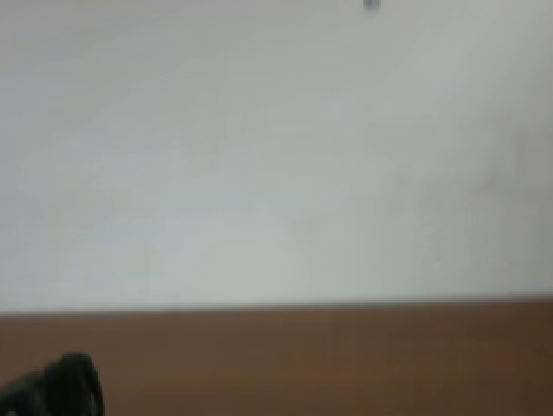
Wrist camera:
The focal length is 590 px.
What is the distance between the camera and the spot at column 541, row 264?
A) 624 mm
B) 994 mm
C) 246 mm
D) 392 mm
A
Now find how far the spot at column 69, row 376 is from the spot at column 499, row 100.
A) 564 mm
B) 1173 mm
A
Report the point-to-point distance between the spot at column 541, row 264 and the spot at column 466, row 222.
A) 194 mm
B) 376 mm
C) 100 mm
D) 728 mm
C
